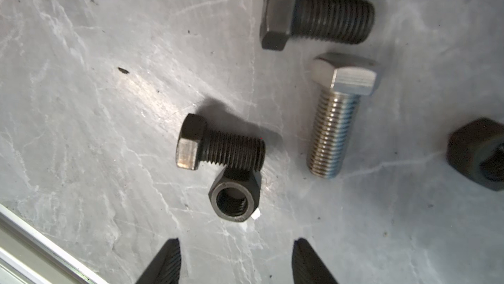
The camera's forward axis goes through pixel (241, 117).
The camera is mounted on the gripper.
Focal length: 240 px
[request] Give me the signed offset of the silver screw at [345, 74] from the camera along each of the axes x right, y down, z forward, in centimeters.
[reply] (3.9, -1.4, 8.3)
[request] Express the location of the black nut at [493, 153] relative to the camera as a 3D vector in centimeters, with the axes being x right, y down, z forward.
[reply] (10.3, 1.4, 9.5)
